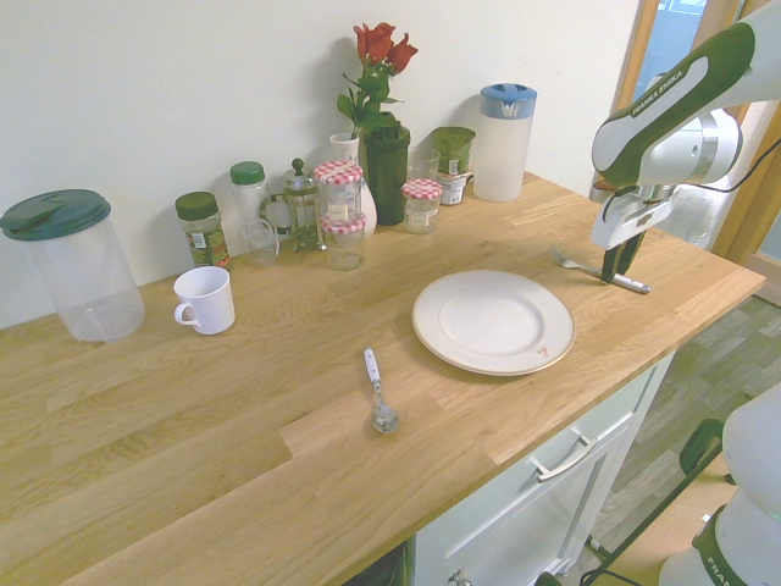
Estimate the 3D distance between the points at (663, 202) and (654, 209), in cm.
2.9
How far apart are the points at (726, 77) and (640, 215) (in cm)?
33.8
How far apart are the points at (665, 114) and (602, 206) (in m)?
0.23
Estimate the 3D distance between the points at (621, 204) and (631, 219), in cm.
5.0
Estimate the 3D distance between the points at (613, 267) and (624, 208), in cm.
13.8
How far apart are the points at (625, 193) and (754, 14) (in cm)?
30.7
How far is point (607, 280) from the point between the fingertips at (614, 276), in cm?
3.0
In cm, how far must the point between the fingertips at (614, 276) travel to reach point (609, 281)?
3.1
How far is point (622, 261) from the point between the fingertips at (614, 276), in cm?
3.1
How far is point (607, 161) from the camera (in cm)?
62.7
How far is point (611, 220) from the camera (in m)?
0.73
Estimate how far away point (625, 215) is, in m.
0.74
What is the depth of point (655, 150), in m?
0.59
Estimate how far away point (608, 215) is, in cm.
73.6
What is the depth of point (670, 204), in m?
0.83
